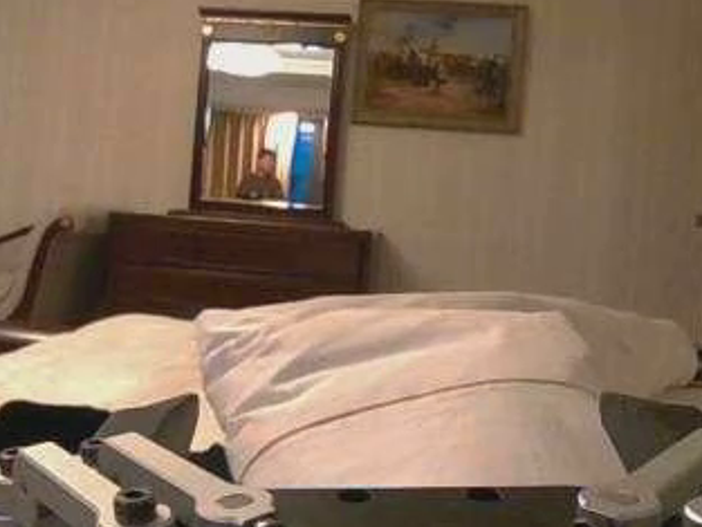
(1) Which one is closer up, the spot at pixel 54,142 or the pillow located at 404,384?
Solution: the pillow located at 404,384
(2) Which one is closer up, the spot at pixel 568,344 or the spot at pixel 588,270?
Solution: the spot at pixel 568,344
(3) Which one is closer up, the spot at pixel 463,223 or the spot at pixel 673,377?
Solution: the spot at pixel 673,377
(4) Which one is closer up, the spot at pixel 288,191 or the spot at pixel 467,422?
Solution: the spot at pixel 467,422
